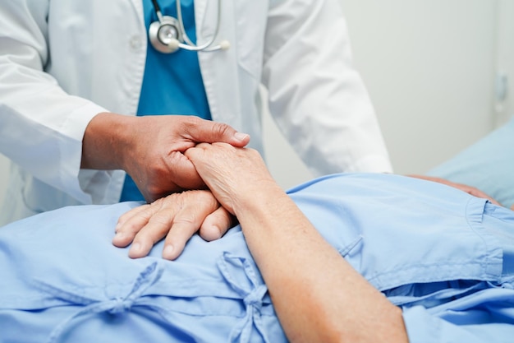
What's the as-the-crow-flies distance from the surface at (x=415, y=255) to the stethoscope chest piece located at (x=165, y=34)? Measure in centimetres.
48.0 centimetres.

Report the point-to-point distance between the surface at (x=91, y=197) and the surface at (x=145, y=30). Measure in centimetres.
23.4 centimetres.

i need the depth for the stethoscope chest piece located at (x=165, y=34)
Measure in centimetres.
105.0 centimetres.

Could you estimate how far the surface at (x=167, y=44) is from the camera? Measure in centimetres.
104.5 centimetres.

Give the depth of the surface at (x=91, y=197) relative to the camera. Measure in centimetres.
104.3 centimetres.

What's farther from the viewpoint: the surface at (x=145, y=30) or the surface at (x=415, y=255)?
The surface at (x=145, y=30).

